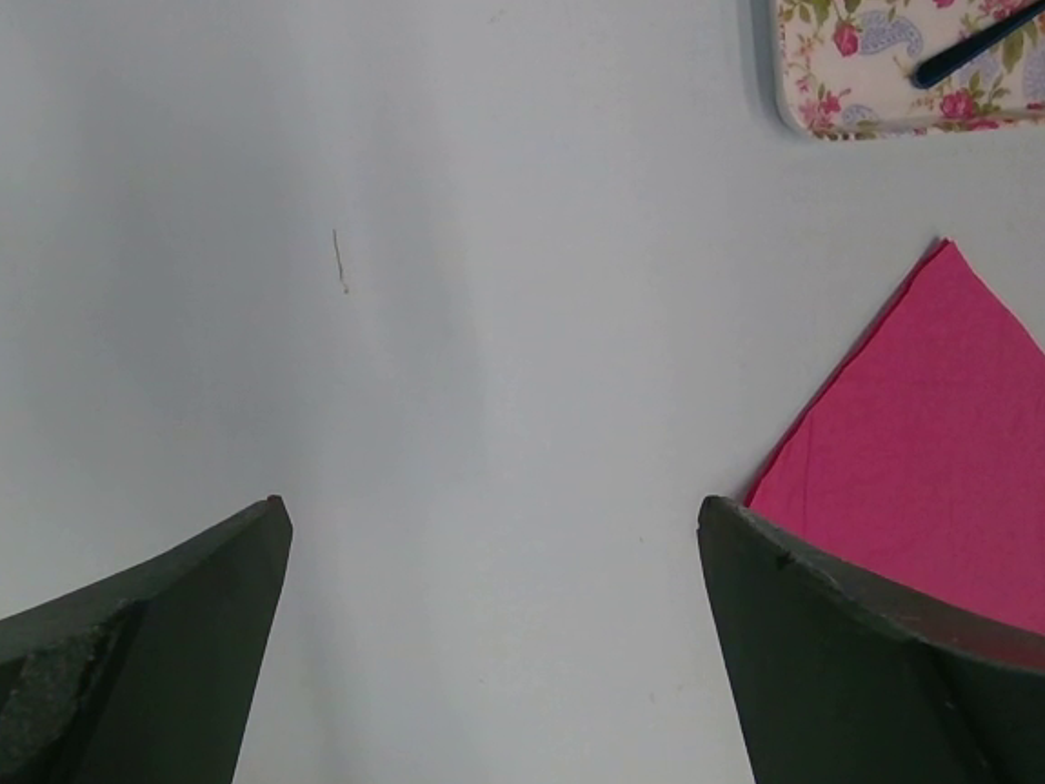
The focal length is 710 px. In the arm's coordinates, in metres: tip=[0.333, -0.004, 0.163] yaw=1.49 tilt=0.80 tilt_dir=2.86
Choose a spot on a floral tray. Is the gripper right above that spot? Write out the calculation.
Floral tray: pixel (853, 44)
Going straight down, the gripper lands at: (423, 439)
Gap right in the image: about 0.195 m
Gap up in the image: about 0.171 m
Image right, in the arm's axes = (cos(yaw), sin(yaw)) = (cos(1.49), sin(1.49)) = (0.081, 0.997)
Image up, in the arm's axes = (-sin(yaw), cos(yaw)) = (-0.997, 0.081)
Move = gap right * image right + gap up * image up = 0.195 * (0.081, 0.997) + 0.171 * (-0.997, 0.081) = (-0.155, 0.208) m
Goal = tip + move = (0.333, -0.004) + (-0.155, 0.208) = (0.178, 0.204) m
Distance to move = sqrt((-0.155)^2 + 0.208^2) = 0.259 m
Lined up (within 0.02 m)? 0.259 >= 0.02, so no
